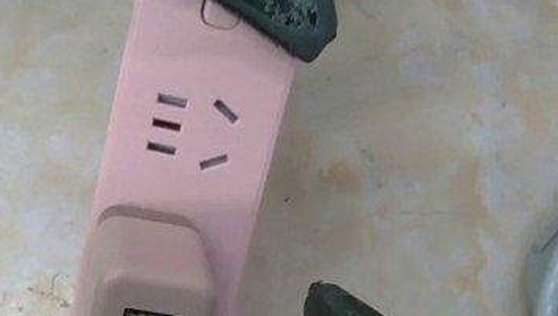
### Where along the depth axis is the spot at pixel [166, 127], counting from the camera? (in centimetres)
The spot at pixel [166, 127] sits about 17.6 centimetres away.

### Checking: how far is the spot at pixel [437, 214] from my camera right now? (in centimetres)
It's about 27.4 centimetres away.

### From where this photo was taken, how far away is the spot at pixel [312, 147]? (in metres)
Roughly 0.279 metres from the viewpoint.

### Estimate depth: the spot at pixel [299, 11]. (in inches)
Roughly 6.6 inches.

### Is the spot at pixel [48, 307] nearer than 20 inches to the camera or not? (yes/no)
yes

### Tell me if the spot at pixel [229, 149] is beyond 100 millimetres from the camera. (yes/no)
yes

